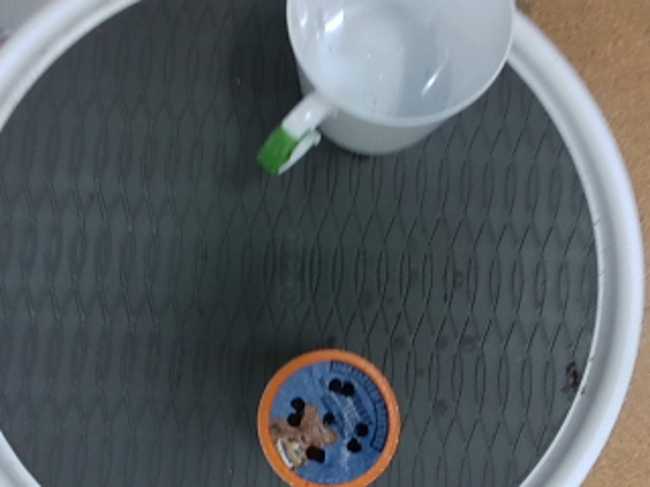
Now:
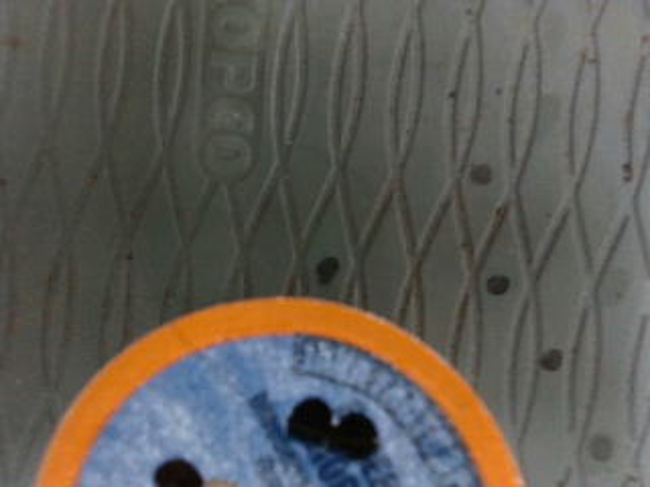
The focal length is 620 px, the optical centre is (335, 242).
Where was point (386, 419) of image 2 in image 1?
[356, 383]
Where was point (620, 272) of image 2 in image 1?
[444, 337]
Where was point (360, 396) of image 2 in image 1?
[349, 377]
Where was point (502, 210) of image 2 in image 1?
[399, 314]
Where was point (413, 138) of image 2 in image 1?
[363, 288]
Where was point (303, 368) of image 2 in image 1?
[332, 369]
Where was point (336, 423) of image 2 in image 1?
[342, 385]
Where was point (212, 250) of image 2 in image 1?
[285, 335]
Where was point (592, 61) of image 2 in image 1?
[429, 258]
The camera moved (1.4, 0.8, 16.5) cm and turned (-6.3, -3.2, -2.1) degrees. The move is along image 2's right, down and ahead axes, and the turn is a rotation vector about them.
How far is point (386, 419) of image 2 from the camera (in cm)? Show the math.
In image 1: (356, 383)
Lens distortion: small
Without the rotation = (356, 383) rotated by (6.3, 3.2, 2.1) degrees = (386, 314)
Disparity in y = 314 - 419 = -105 px
Pixels from centre = 314 - 242 = 72 px
Depth = (focal length × move down - pixels from centre × move ahead) / disparity = (620 × 0.8 - 72 × 16.5) / (-105) = (496 - 1188) / (-105) = -692 / (-105) = 6.6 cm
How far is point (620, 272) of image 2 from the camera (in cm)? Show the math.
In image 1: (444, 337)
Lens distortion: small
Without the rotation = (444, 337) rotated by (6.3, 3.2, 2.1) degrees = (476, 273)
Disparity in x = 476 - 620 = -144 px
Pixels from centre = 476 - 335 = 141 px
Depth = (focal length × move right - pixels from centre × move ahead) / disparity = (620 × 1.4 - 141 × 16.5) / (-144) = (868 - 2326.5) / (-144) = -1458.5 / (-144) = 10.1 cm
